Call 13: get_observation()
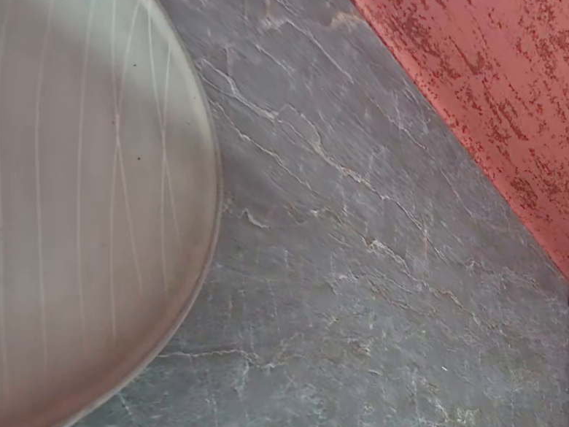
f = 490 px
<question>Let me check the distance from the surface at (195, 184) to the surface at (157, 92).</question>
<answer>1.6 inches</answer>
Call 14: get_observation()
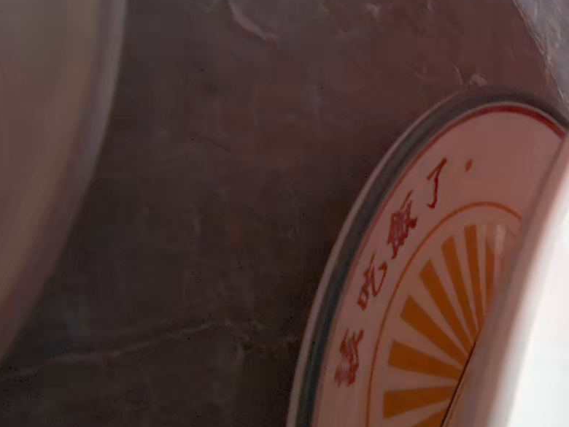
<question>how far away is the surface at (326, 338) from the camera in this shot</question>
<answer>I'd say 4.0 inches.</answer>
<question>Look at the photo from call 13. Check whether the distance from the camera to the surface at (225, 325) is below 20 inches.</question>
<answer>yes</answer>
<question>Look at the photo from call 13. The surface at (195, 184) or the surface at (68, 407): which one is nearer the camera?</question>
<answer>That's the surface at (68, 407).</answer>
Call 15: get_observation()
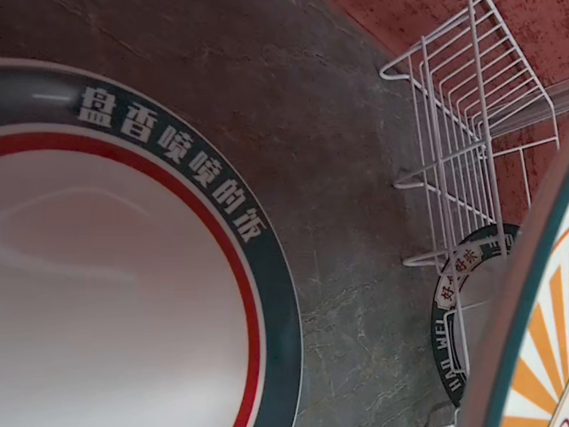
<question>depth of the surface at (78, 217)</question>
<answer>It's roughly 9.9 inches from the lens.</answer>
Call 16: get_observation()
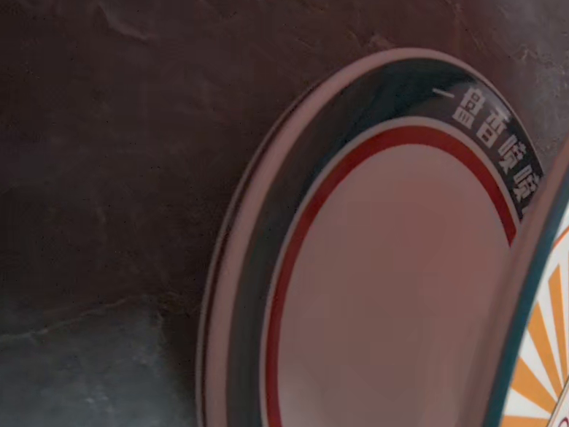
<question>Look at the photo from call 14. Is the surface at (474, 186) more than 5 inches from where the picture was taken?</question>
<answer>yes</answer>
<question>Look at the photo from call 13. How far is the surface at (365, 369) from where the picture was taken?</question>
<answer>The surface at (365, 369) sits about 11.1 inches away.</answer>
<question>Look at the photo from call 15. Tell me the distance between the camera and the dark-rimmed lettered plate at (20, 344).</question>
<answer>The dark-rimmed lettered plate at (20, 344) sits about 8.8 inches away.</answer>
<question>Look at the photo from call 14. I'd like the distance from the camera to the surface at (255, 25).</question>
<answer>The depth is 5.0 inches.</answer>
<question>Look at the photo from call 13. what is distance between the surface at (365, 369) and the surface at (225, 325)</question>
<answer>Roughly 3.6 inches in a straight line.</answer>
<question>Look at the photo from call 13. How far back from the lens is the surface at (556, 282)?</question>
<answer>I'd estimate 20.4 inches.</answer>
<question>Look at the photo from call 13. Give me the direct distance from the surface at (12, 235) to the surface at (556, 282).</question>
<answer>Roughly 20.3 inches in a straight line.</answer>
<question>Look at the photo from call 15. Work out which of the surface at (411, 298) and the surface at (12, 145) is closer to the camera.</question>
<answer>Should be the surface at (12, 145).</answer>
